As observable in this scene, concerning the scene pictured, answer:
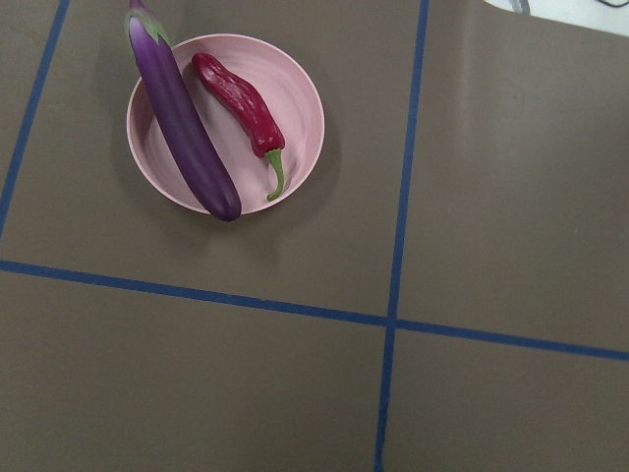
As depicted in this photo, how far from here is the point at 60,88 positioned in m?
0.46

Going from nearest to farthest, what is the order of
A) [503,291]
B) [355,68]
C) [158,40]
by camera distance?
[158,40] → [503,291] → [355,68]

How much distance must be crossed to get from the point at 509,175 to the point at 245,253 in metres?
0.28

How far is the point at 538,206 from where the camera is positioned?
456 millimetres

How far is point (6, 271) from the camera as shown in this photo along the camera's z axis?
1.425 ft

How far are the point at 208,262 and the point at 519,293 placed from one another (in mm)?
302

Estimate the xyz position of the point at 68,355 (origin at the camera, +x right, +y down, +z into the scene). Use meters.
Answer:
(-0.230, 0.109, 0.425)

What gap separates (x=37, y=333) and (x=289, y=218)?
0.26 m

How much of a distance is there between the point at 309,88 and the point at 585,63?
0.29 metres

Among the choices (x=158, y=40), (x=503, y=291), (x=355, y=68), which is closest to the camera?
(x=158, y=40)

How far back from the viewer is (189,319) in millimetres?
432

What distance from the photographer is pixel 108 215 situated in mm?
444

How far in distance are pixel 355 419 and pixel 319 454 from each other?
0.148 ft

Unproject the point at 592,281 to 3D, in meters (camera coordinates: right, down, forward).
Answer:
(0.272, 0.042, 0.447)

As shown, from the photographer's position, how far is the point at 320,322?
1.427 ft

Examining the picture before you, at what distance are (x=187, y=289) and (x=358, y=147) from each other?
218mm

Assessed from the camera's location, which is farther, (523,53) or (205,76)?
(523,53)

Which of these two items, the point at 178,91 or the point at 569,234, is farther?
the point at 569,234

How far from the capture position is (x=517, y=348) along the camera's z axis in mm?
436

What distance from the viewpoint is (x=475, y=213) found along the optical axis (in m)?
0.45

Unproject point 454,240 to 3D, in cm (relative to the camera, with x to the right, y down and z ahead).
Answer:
(13.7, 0.2, 44.9)

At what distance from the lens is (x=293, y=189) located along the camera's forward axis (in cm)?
43.2

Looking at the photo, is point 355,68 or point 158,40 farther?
point 355,68
